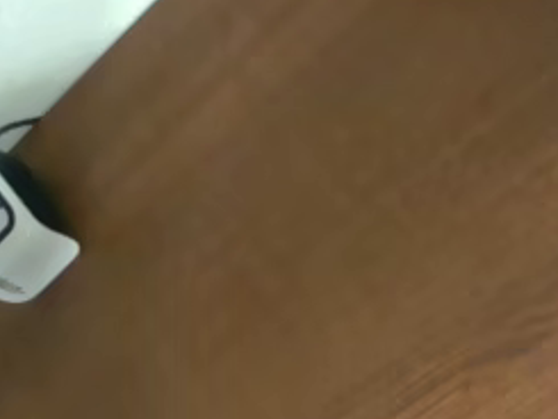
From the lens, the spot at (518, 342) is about 48 centimeters away.
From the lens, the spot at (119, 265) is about 63 centimeters away.
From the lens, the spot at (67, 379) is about 64 centimeters away.
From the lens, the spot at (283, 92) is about 59 centimeters away.
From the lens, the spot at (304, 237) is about 56 centimeters away.
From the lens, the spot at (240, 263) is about 58 centimeters away.
